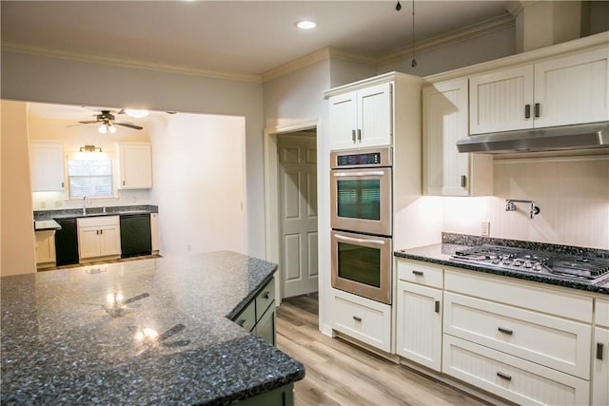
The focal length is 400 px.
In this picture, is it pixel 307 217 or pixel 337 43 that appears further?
pixel 307 217

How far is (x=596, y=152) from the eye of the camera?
8.23 feet

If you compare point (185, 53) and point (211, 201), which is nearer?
point (185, 53)

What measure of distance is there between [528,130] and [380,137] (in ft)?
3.31

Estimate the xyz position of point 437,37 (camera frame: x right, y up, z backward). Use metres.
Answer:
(1.11, 1.39, -3.38)

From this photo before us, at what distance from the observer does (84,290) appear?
6.64 ft

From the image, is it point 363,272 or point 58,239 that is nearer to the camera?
point 363,272

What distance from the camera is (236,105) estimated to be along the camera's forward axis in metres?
4.48

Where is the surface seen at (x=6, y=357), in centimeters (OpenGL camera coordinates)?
(-93, -48, -125)

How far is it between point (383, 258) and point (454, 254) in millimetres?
517

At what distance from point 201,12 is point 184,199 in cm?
432

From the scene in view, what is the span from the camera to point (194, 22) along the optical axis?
2.94m

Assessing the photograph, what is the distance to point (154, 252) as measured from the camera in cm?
798

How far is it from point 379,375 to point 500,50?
2601 mm

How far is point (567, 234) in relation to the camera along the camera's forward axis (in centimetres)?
268

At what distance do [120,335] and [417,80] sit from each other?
8.76 ft

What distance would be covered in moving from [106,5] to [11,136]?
1.92 m

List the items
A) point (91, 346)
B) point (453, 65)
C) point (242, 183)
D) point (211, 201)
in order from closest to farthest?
point (91, 346), point (453, 65), point (242, 183), point (211, 201)

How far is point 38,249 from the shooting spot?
6.78 meters

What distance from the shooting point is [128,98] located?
385 cm

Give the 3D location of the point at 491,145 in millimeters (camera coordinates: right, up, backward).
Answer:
(1176, 365, -2529)

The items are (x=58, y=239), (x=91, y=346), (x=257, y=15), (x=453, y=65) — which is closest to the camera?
(x=91, y=346)

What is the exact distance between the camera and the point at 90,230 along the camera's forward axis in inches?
289
